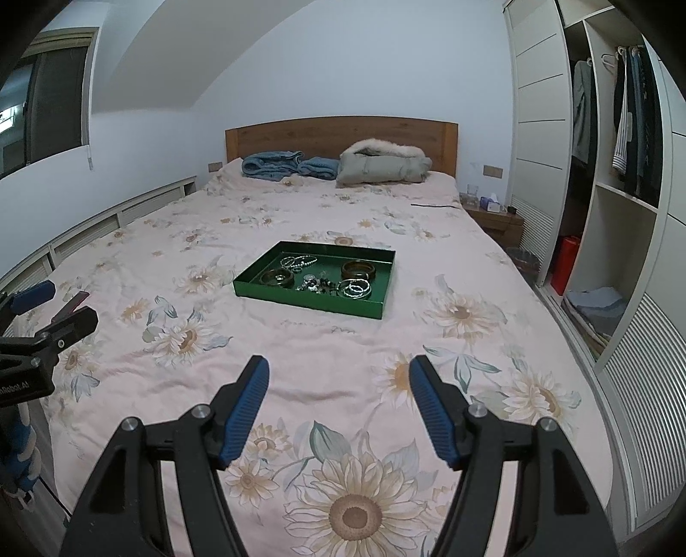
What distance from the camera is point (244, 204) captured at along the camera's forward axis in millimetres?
1215

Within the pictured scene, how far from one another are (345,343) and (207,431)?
333 millimetres

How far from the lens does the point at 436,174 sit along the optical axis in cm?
149.4

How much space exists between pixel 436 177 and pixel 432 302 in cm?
129.9

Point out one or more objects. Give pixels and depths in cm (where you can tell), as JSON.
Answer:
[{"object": "green tray", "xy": [274, 291], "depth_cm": 47.9}, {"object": "nightstand", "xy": [493, 218], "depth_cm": 147.1}, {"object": "bead chain", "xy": [298, 261]}]

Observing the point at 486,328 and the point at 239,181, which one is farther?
the point at 239,181

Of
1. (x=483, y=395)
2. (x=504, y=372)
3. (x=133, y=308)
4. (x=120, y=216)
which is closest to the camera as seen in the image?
(x=483, y=395)

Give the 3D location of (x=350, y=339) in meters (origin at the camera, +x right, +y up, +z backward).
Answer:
(0.016, -0.077, -0.399)

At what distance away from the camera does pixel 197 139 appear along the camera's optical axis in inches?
75.70

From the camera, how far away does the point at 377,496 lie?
0.645 ft

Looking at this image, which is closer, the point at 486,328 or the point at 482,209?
the point at 486,328

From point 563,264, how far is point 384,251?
1277mm

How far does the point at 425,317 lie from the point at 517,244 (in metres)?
1.56

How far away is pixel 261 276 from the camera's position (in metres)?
0.56

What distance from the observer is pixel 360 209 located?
105.0cm

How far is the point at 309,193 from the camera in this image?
1371mm

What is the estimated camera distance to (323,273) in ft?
1.91

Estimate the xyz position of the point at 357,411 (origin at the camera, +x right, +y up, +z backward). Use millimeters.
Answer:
(22, -146, -289)
